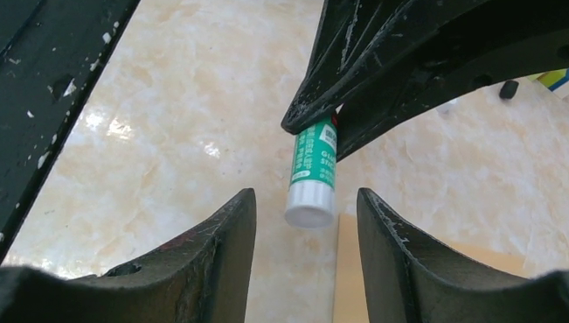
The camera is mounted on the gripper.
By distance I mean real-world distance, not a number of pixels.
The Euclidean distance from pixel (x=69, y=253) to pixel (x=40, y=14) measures 21 cm.
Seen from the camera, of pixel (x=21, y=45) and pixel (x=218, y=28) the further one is pixel (x=218, y=28).
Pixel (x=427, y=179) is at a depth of 40 cm.
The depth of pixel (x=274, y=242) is 32 cm.
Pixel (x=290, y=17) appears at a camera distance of 44 cm.
